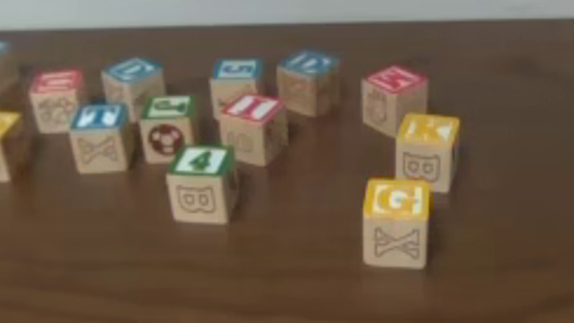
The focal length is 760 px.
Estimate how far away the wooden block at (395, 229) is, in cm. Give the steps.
Physical span ≈ 4.0 cm
Edges: (393, 265), (398, 180)
Span in pixels = √((398 − 393)² + (265 − 180)²) = 85 px
Depth = focal length × physical span / span in pixels = 760 × 4.0 / 85 = 35.8 cm
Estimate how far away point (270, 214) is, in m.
0.404
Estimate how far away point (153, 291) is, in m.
0.360
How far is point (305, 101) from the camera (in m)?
0.486
